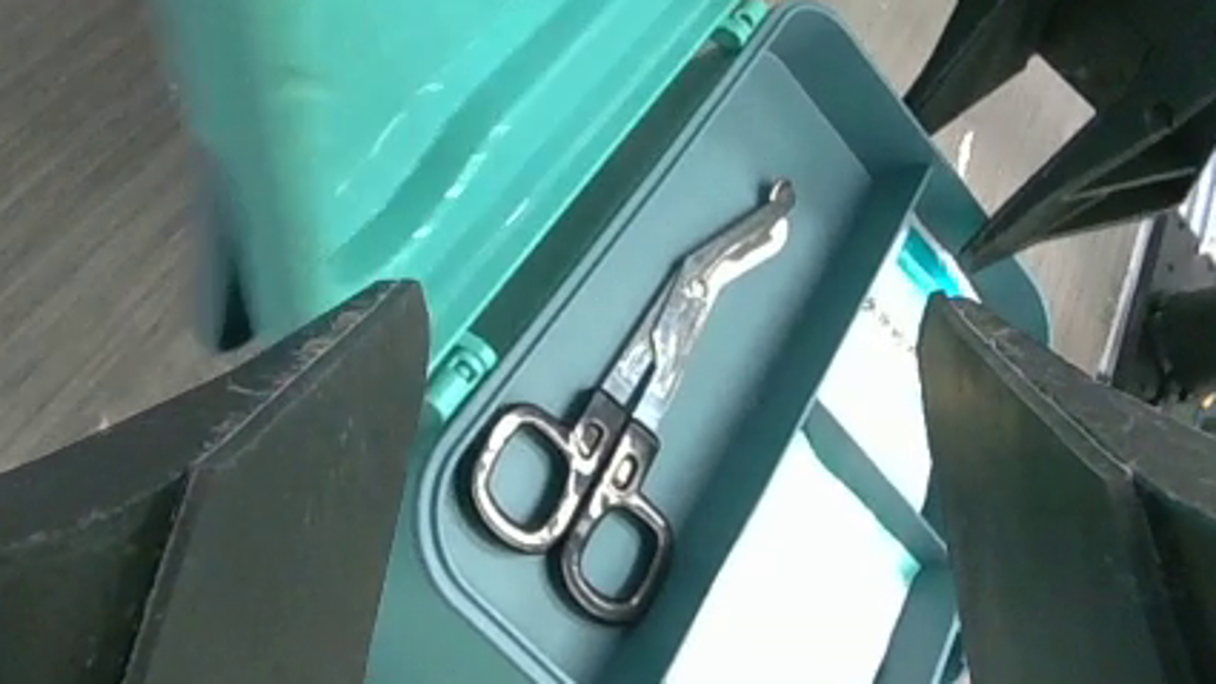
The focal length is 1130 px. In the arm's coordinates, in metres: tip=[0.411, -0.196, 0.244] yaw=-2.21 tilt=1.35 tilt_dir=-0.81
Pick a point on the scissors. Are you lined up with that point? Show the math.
Scissors: at (605, 453)
Going straight down, the gripper lands at: (177, 487)
Gap right in the image ~ 0.073 m
Gap up in the image ~ 0.004 m
Image right, in the arm's axes = (cos(yaw), sin(yaw)) = (cos(-2.21), sin(-2.21)) = (-0.597, -0.803)
Image up, in the arm's axes = (-sin(yaw), cos(yaw)) = (0.803, -0.597)
Move = gap right * image right + gap up * image up = 0.073 * (-0.597, -0.803) + 0.004 * (0.803, -0.597) = (-0.040, -0.061) m
Goal = tip + move = (0.411, -0.196) + (-0.040, -0.061) = (0.371, -0.257) m
Length of the move = sqrt((-0.040)**2 + (-0.061)**2) = 0.073 m
Lined up (within 0.02 m)? 0.073 >= 0.02, so no
